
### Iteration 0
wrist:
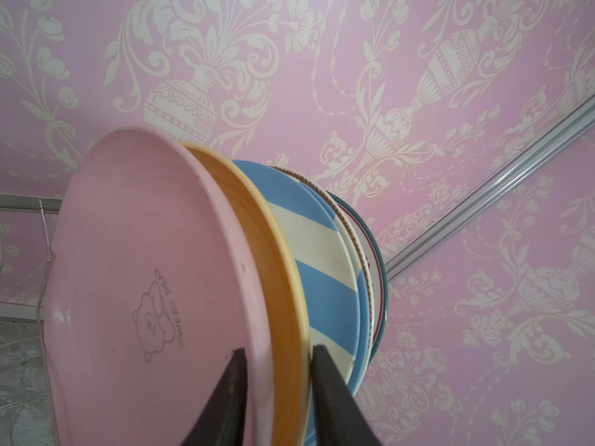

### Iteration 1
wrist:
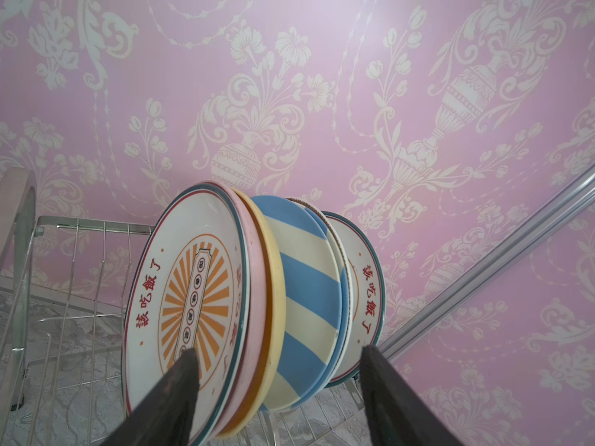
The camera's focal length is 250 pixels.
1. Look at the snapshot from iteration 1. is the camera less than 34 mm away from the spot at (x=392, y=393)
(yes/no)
No.
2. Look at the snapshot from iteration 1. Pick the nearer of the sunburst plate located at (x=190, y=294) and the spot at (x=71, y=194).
sunburst plate located at (x=190, y=294)
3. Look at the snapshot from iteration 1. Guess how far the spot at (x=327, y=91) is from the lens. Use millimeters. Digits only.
384
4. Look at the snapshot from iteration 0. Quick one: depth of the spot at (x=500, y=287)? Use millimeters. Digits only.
552
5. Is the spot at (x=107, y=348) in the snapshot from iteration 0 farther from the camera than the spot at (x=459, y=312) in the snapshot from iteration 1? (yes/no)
No.
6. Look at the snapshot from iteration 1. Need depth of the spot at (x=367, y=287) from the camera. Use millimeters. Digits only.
292
